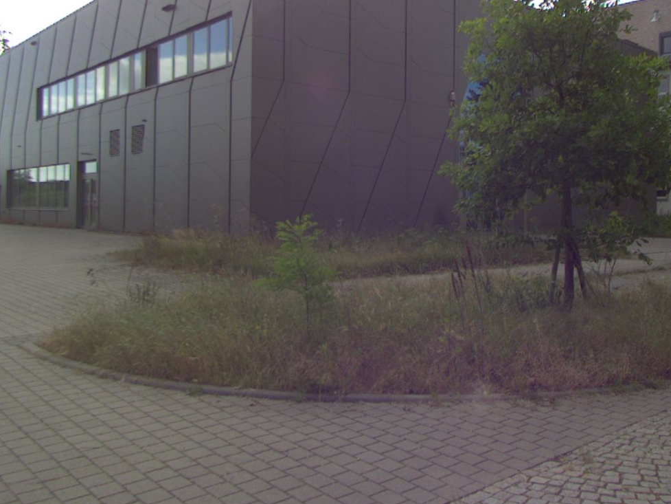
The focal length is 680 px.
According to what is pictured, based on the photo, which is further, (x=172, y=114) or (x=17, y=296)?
(x=172, y=114)

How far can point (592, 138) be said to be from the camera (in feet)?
26.7

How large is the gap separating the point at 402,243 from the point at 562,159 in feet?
27.0

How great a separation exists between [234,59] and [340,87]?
3.78m

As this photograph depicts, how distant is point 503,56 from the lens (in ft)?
30.6

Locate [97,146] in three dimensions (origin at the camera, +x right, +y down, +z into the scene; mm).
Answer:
(-10277, -4402, 29690)

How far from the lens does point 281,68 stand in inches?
829

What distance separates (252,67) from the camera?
2047 cm

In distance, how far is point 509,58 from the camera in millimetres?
9725

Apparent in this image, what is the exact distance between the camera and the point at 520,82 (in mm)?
9201

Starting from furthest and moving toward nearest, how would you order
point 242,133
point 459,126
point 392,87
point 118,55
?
point 118,55
point 392,87
point 242,133
point 459,126

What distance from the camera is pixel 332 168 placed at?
22597mm

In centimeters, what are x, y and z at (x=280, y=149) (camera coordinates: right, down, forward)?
(-172, -307, 2122)

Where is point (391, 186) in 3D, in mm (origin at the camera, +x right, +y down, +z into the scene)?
(2035, -2255, 24382)

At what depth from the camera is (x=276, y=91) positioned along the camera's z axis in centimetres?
2102

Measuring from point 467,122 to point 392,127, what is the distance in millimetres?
15854

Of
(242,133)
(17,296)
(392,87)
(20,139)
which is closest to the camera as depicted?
(17,296)

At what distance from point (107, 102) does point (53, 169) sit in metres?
7.72

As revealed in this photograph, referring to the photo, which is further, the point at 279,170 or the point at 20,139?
the point at 20,139

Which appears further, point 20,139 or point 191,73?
point 20,139

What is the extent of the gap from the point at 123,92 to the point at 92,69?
141 inches

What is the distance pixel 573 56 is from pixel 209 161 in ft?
49.0

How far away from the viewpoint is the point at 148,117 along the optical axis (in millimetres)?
25952
